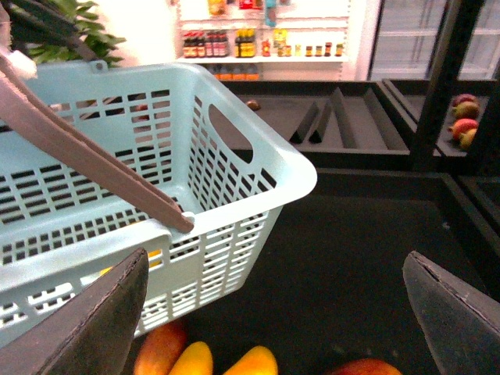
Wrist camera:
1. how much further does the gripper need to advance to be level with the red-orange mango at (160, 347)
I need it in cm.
12.6 centimetres.
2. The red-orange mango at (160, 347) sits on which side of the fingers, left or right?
Left.
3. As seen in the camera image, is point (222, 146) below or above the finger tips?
Above.
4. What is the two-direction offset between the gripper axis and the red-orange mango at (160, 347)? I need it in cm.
10.4 centimetres to the left, 23.9 centimetres down.
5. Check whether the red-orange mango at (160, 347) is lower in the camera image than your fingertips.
Yes.
